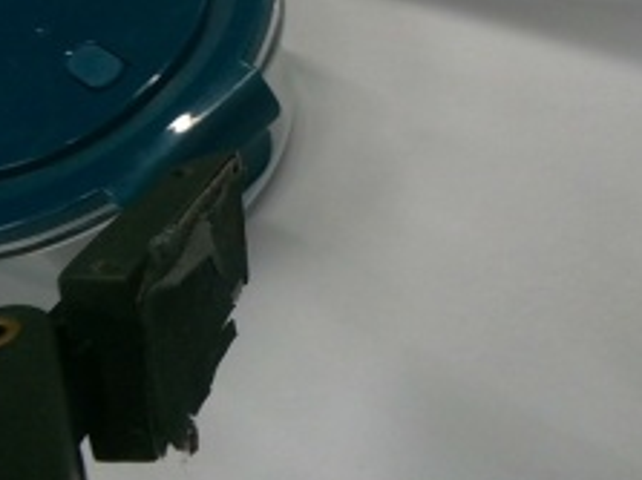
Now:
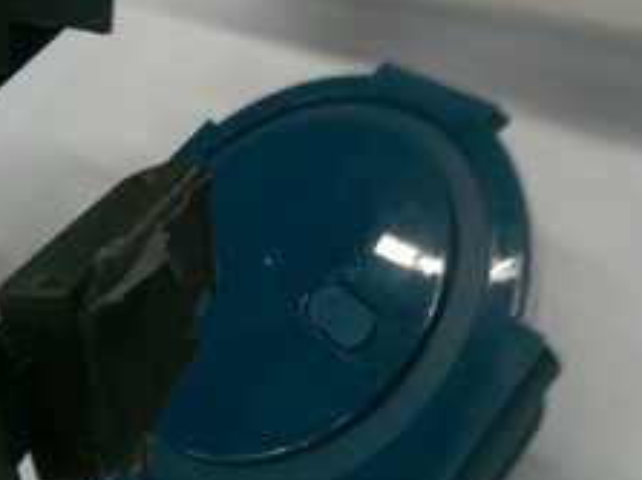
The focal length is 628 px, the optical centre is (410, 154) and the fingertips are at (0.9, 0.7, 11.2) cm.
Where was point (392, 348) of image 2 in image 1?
[132, 85]
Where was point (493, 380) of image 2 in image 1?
[212, 102]
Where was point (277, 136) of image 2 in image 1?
out of view
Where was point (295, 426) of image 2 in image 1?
[32, 147]
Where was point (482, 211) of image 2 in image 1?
out of view
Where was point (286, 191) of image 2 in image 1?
out of view
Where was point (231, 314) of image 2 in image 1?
out of view
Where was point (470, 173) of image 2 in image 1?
out of view
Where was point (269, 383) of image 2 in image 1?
[16, 118]
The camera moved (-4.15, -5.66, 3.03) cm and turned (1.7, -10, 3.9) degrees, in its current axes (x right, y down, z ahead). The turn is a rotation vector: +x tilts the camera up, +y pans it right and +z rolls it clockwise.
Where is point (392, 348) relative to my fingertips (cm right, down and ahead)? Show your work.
In image 1: (132, 85)
Lens distortion: small
Corrected for the turn = (132, 85) rotated by (-1.7, 10, -3.9) degrees = (252, 122)
Shift in y = 122 − 348 = -226 px
Pixels from centre = 122 − 154 = -32 px
Depth = (focal length × move down − pixels from centre × move ahead) ÷ shift = (628 × (-5.66) − (-32) × 3.03) ÷ (-226) = (-3554.48 − (-96.96)) ÷ (-226) = -3457.52 ÷ (-226) = 15.3 cm
Right of the camera = (x − centre x) × depth ÷ focal length = (392 − 410) × 15.3 ÷ 628 = -0.4 cm
Down from the camera = (y − centre y) × depth ÷ focal length = (348 − 154) × 15.3 ÷ 628 = 4.7 cm
From the fingertips = (right, down, depth) − fingertips = (-0.4, 4.7, 15.3) − (0.9, 0.7, 11.2) = (-1.3, 4.0, 4.1) cm
Between the fingers? no
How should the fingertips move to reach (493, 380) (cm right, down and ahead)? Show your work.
In image 1: (212, 102)
Lens distortion: small
Corrected for the turn = (212, 102) rotated by (-1.7, 10, -3.9) degrees = (325, 132)
Shift in y = 132 − 380 = -248 px
Pixels from centre = 132 − 154 = -22 px
Depth = (focal length × move down − pixels from centre × move ahead) ÷ shift = (628 × (-5.66) − (-22) × 3.03) ÷ (-248) = (-3554.48 − (-66.66)) ÷ (-248) = -3487.82 ÷ (-248) = 14.1 cm
Right of the camera = (x − centre x) × depth ÷ focal length = (493 − 410) × 14.1 ÷ 628 = 1.9 cm
Down from the camera = (y − centre y) × depth ÷ focal length = (380 − 154) × 14.1 ÷ 628 = 5.1 cm
From the fingertips = (right, down, depth) − fingertips = (1.9, 5.1, 14.1) − (0.9, 0.7, 11.2) = (1.0, 4.4, 2.9) cm
Between the fingers? no
